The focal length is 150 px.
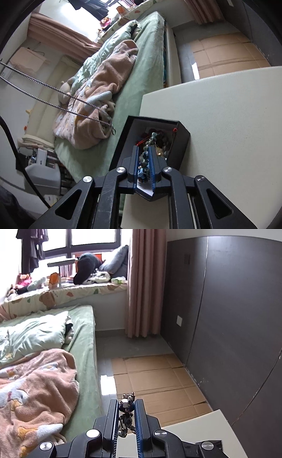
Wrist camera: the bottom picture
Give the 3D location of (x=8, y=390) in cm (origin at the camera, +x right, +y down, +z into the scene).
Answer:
(-47.7, 15.3, 38.0)

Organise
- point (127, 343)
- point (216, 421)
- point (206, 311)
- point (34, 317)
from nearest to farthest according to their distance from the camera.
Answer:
point (216, 421) → point (206, 311) → point (34, 317) → point (127, 343)

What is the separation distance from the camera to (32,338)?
2.282 feet

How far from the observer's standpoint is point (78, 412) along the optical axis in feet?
1.50

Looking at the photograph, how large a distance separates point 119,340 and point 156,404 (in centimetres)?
95.8

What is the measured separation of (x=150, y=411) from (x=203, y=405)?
0.42 m

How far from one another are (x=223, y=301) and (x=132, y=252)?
0.94m

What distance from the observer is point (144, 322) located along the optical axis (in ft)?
5.62

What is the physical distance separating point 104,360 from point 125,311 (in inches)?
24.41

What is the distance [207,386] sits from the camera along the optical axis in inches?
42.73

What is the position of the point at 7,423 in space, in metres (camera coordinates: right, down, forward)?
(-0.407, 0.231, 0.284)

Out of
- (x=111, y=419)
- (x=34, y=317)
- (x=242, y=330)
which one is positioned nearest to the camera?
(x=111, y=419)

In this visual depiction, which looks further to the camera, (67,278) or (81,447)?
(67,278)

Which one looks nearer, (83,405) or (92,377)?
(83,405)

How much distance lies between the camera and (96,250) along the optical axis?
2080 mm

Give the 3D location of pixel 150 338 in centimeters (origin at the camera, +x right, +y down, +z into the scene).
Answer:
(11.7, -6.5, 189.7)

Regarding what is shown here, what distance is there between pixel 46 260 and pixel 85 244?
66.7 cm

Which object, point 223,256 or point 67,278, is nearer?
point 223,256

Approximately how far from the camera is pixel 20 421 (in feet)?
0.97

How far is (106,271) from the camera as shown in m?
1.69

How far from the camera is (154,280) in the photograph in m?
1.55

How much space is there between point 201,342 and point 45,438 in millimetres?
1172

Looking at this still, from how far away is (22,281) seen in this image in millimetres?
1699
